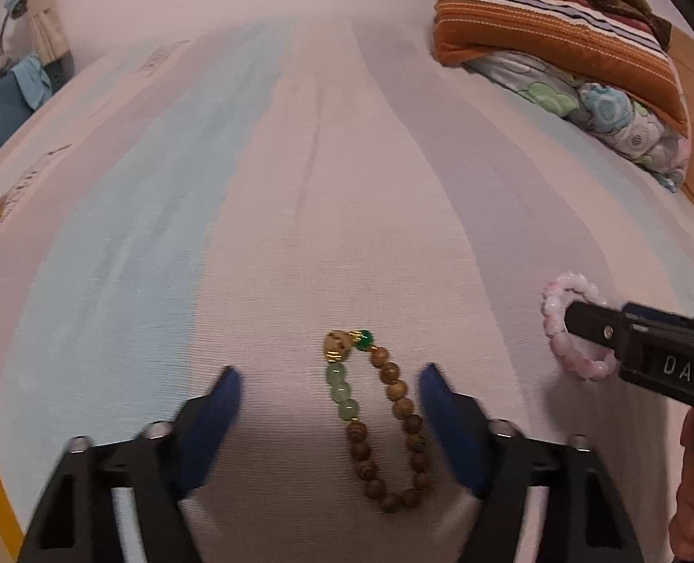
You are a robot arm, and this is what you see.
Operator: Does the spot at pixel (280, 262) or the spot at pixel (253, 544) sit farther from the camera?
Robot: the spot at pixel (280, 262)
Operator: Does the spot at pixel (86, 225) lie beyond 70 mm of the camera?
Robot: yes
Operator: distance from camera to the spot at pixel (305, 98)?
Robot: 309 mm
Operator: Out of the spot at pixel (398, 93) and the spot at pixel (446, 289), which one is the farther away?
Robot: the spot at pixel (398, 93)
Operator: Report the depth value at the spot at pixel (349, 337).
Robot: 119 mm
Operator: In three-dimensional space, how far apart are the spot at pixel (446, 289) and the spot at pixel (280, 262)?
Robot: 86 mm
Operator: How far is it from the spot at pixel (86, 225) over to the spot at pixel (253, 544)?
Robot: 234 mm
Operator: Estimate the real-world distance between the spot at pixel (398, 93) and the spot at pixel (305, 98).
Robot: 131 mm
